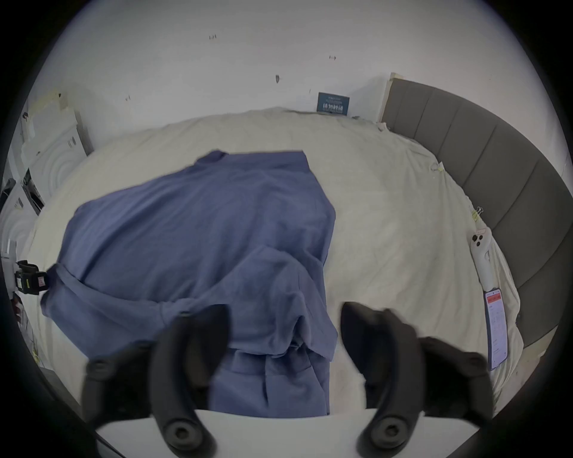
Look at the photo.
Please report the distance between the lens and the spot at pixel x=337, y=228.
It's roughly 23.5 centimetres from the lens.
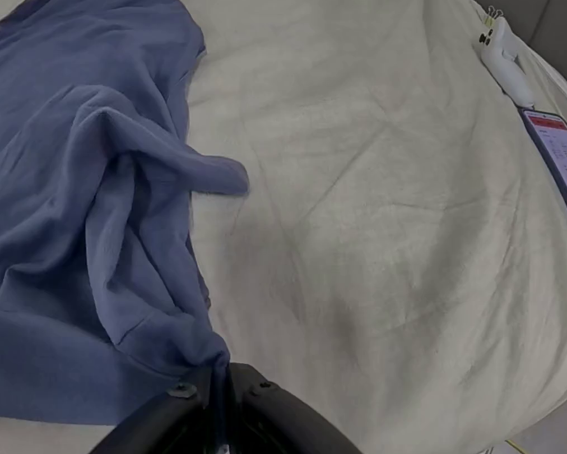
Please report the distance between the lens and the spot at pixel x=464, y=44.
It's roughly 32.7 centimetres from the lens.
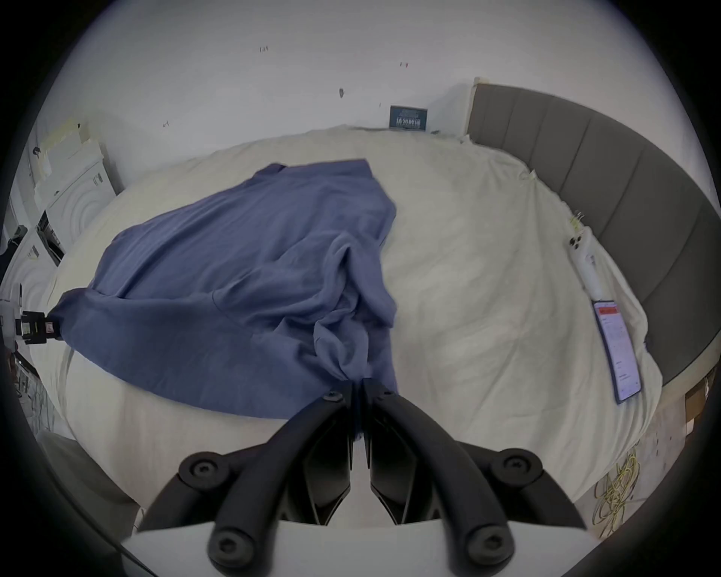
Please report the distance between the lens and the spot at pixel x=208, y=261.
It's roughly 23.2 centimetres from the lens.
